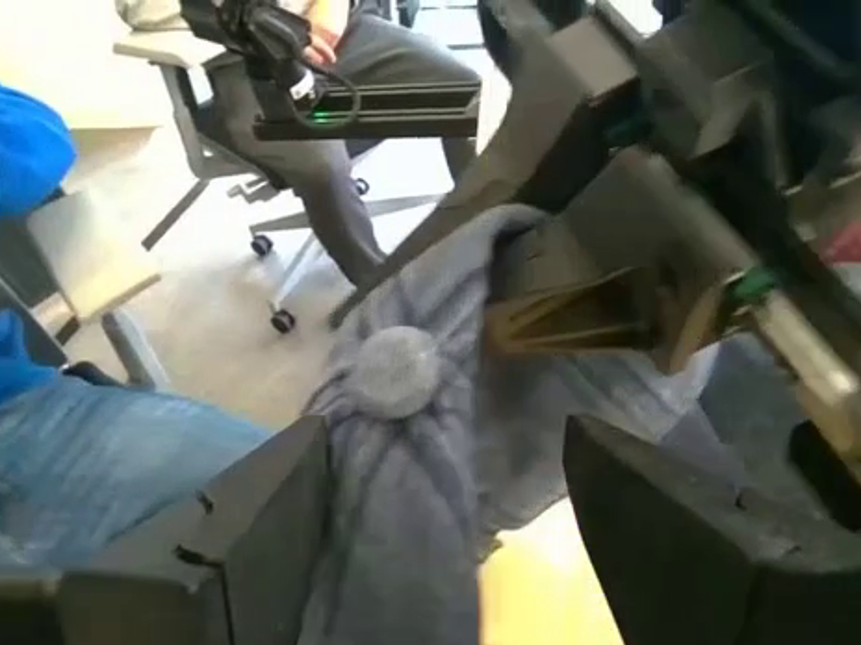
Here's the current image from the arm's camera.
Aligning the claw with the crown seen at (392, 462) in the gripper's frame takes 1.1 cm to the left and 0.1 cm down.
